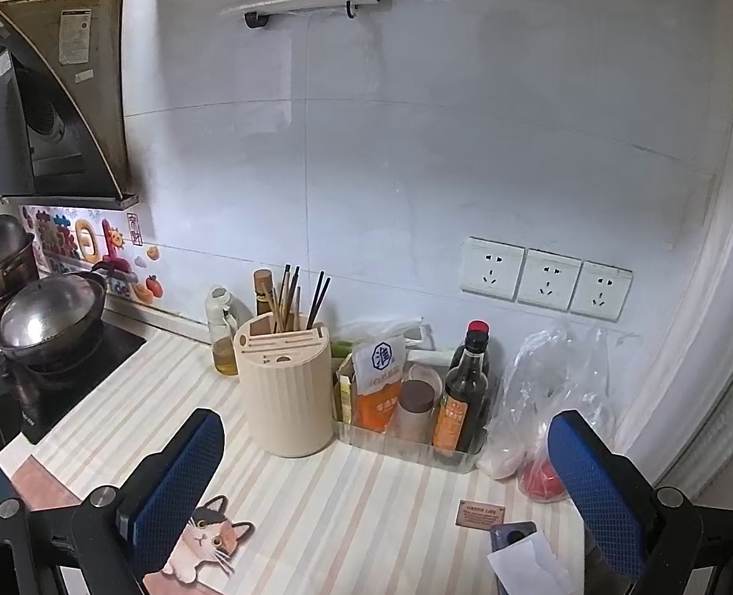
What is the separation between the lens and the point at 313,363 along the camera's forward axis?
552mm

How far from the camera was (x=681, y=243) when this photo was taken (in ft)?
1.478

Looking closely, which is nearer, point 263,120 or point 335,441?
point 263,120

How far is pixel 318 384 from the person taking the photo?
0.576m

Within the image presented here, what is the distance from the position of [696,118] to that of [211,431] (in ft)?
2.082

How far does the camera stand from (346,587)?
1.405 feet

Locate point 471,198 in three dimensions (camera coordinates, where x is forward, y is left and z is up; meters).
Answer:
(0.540, -0.151, 0.143)

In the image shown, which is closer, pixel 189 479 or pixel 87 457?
pixel 189 479

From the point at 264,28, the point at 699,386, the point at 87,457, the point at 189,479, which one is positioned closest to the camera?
the point at 189,479

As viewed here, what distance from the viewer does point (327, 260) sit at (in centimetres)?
67.1

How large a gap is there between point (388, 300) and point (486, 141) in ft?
1.018

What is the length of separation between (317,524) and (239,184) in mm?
575

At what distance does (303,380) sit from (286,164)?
340 mm

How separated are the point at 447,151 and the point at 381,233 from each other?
6.61 inches

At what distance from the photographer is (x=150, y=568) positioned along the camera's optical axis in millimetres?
64

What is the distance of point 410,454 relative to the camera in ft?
2.043

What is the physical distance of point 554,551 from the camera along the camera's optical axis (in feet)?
1.503

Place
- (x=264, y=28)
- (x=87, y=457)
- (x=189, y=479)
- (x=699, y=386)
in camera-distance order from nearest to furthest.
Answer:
(x=189, y=479)
(x=699, y=386)
(x=264, y=28)
(x=87, y=457)

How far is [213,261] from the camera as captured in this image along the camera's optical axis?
0.759m

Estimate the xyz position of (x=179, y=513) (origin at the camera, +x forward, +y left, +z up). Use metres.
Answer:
(0.082, 0.049, -0.056)

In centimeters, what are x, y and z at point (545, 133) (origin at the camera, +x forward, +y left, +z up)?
(45.8, -23.9, 22.3)

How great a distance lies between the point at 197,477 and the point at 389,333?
0.552 meters

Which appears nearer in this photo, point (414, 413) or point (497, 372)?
point (414, 413)
